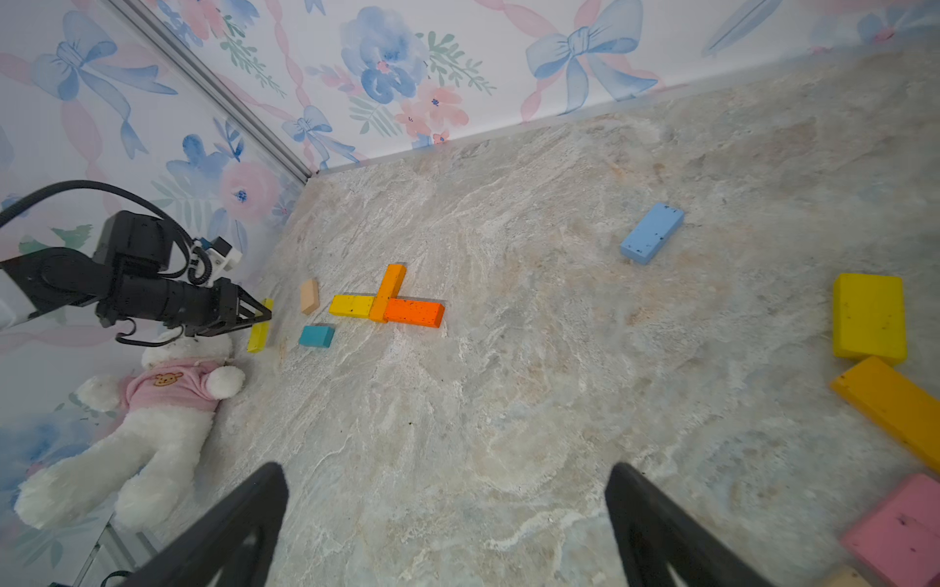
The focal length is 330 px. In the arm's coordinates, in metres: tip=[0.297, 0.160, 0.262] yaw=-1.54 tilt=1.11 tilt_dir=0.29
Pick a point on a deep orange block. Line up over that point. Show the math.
Deep orange block: at (416, 312)
Going straight down, the gripper lands at: (584, 511)
Error right in the picture ≈ -0.170 m
Error up in the picture ≈ 0.214 m
Picture right, in the arm's axes = (cos(yaw), sin(yaw)) = (cos(-1.54), sin(-1.54)) = (0.031, -1.000)
Picture up, in the arm's axes = (-sin(yaw), cos(yaw)) = (1.000, 0.031)
Move = error right × picture right + error up × picture up = -0.170 × (0.031, -1.000) + 0.214 × (1.000, 0.031) = (0.209, 0.177) m
Target = tip + move = (0.297, 0.160) + (0.209, 0.177) = (0.506, 0.337) m
Distance to move = √(0.209² + 0.177²) = 0.274 m
Lined up before moving (within 0.02 m)? 0.274 ≥ 0.02, so no
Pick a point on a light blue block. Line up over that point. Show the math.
Light blue block: at (641, 245)
Going straight down, the gripper lands at: (584, 511)
Error right in the picture ≈ 0.106 m
Error up in the picture ≈ 0.222 m
Picture right, in the arm's axes = (cos(yaw), sin(yaw)) = (cos(-1.54), sin(-1.54)) = (0.031, -1.000)
Picture up, in the arm's axes = (-sin(yaw), cos(yaw)) = (1.000, 0.031)
Move = error right × picture right + error up × picture up = 0.106 × (0.031, -1.000) + 0.222 × (1.000, 0.031) = (0.225, -0.099) m
Target = tip + move = (0.297, 0.160) + (0.225, -0.099) = (0.522, 0.061) m
Distance to move = √(0.225² + (-0.099)²) = 0.246 m
Lined up before moving (within 0.02 m)? 0.246 ≥ 0.02, so no
